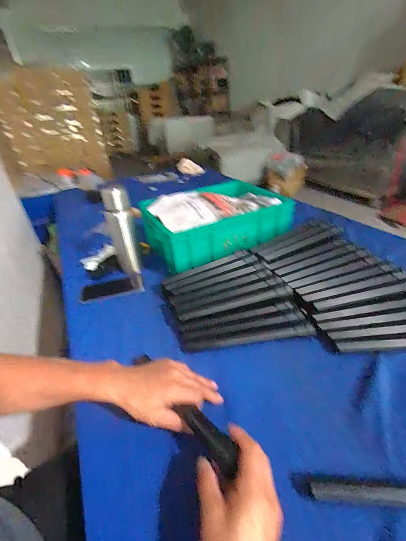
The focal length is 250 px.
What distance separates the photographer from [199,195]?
799 mm

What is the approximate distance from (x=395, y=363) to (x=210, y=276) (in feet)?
1.284

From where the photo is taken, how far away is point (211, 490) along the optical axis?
271 millimetres

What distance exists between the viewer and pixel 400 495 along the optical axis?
0.289 metres

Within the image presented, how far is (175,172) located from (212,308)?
127.2cm

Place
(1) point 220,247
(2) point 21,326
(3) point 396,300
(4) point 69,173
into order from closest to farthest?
(3) point 396,300
(1) point 220,247
(2) point 21,326
(4) point 69,173

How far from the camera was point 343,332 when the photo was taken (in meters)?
0.490

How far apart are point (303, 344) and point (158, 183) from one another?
134.7 cm

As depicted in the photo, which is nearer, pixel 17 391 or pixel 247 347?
pixel 17 391

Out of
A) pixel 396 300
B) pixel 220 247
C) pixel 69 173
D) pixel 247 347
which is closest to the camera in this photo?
pixel 247 347

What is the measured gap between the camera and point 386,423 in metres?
0.361

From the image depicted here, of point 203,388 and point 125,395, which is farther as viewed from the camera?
point 203,388

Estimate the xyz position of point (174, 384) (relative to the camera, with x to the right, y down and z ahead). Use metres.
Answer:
(-0.040, 0.160, 0.358)

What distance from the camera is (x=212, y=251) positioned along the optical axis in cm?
69.6

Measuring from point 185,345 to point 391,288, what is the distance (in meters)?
0.445

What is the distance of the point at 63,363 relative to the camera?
36.9cm

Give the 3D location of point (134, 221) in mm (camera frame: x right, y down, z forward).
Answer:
(-180, -128, 669)

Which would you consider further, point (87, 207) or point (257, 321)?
point (87, 207)

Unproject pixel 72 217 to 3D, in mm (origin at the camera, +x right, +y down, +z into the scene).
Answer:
(-599, -242, 1167)

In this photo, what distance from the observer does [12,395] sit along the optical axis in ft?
1.107

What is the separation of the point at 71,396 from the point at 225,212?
555 mm

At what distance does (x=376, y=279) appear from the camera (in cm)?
56.8

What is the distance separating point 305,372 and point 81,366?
363 millimetres
